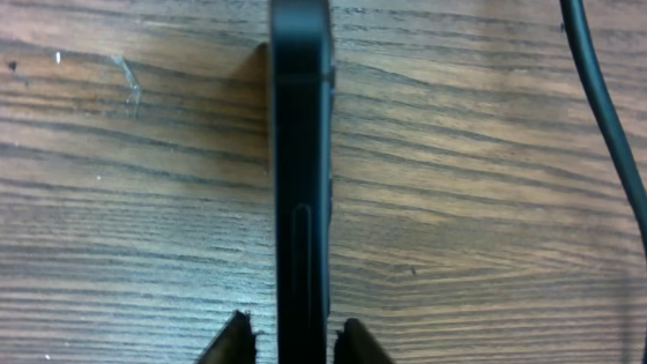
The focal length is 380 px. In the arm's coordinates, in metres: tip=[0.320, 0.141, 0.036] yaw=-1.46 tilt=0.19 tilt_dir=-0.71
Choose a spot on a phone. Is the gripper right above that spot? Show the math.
Phone: pixel (302, 43)
Spot straight below the gripper: (288, 262)
Offset right in the image ~ -0.005 m, ignoring height (the point only appears right of the landing spot because of the viewpoint)
Offset up in the image ~ 0.066 m
Image right, in the arm's axes = (cos(yaw), sin(yaw)) = (cos(-1.46), sin(-1.46)) = (0.111, -0.994)
Image up, in the arm's axes = (-sin(yaw), cos(yaw)) = (0.994, 0.111)
Move = offset right * image right + offset up * image up = -0.005 * (0.111, -0.994) + 0.066 * (0.994, 0.111) = (0.065, 0.012) m
Target = tip + move = (0.320, 0.141) + (0.065, 0.012) = (0.385, 0.153) m
Length of the move = sqrt(0.065**2 + 0.012**2) = 0.066 m
Lined up (within 0.02 m)? 0.066 >= 0.02, so no
